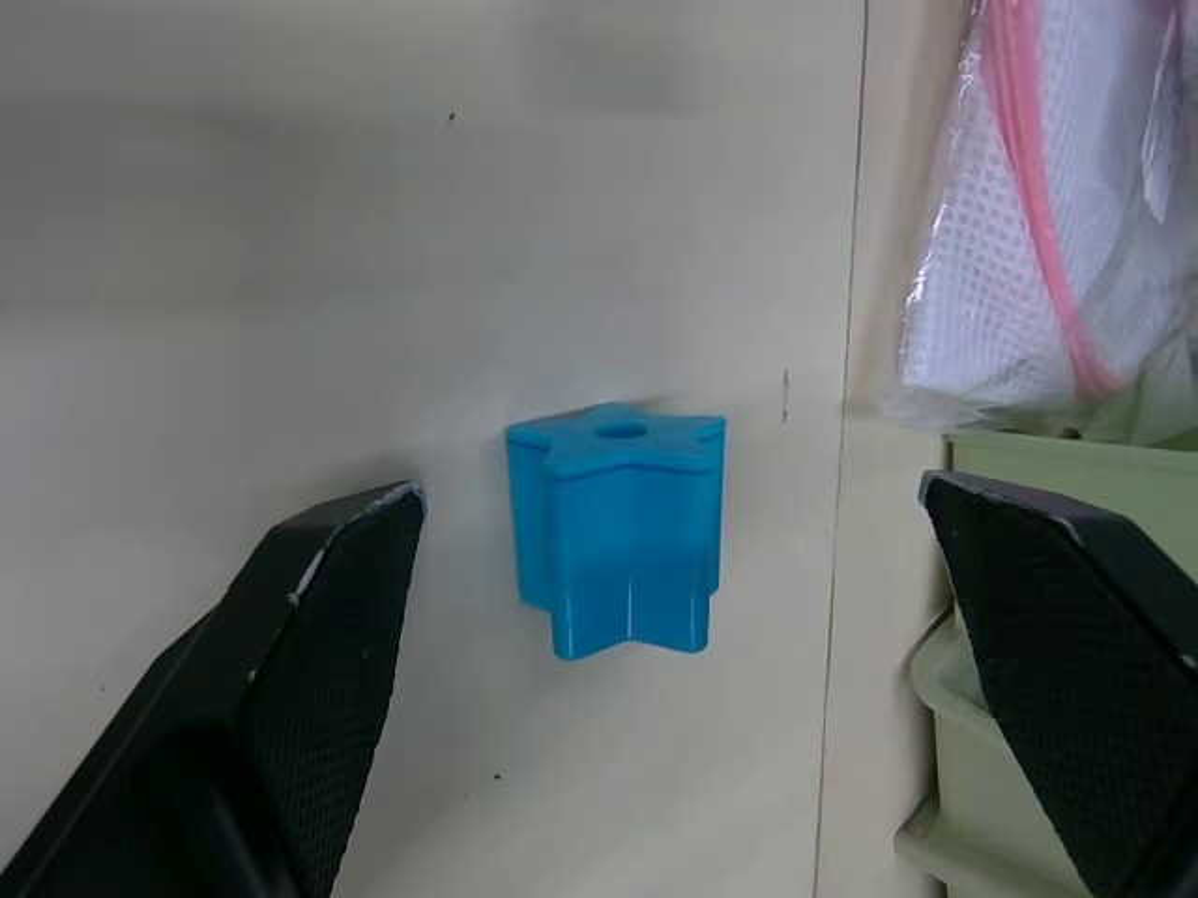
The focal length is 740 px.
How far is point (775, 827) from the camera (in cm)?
19.9
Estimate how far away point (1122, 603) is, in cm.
6.4
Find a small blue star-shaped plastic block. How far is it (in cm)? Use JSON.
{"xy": [622, 526], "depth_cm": 10.5}
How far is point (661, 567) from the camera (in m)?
0.108
